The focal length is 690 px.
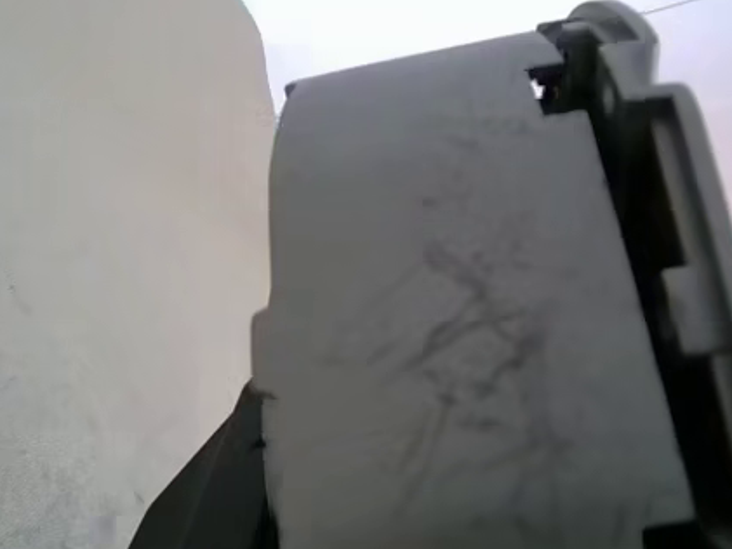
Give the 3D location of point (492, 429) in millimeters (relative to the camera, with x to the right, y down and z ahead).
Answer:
(12, 14, 62)

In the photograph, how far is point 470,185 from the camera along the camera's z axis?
0.235 feet

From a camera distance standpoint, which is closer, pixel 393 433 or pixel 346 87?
pixel 393 433

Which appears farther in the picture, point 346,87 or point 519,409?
point 346,87

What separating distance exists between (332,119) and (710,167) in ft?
0.137

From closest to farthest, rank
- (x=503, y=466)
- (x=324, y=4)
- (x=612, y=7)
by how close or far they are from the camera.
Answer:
1. (x=503, y=466)
2. (x=612, y=7)
3. (x=324, y=4)

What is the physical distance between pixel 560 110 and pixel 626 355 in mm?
36

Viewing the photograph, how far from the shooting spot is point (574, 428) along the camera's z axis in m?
0.061

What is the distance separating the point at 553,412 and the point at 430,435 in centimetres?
1.2

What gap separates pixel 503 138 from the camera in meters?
0.074

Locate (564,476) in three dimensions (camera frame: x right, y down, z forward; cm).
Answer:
(1.8, 1.9, 6.1)

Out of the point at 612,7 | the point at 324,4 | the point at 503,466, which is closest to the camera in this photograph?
the point at 503,466

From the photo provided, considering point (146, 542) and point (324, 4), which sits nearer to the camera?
point (146, 542)

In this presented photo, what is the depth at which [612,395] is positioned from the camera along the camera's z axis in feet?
0.201

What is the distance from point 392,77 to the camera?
8.3cm

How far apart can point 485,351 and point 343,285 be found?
1.6 cm

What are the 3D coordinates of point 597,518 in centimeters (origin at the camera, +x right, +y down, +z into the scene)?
(2.1, 2.2, 6.0)

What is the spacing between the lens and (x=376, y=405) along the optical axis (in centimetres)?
6.5

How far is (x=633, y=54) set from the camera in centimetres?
7.4

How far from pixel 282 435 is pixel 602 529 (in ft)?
0.102

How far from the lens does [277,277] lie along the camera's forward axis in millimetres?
73

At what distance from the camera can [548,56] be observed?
80mm
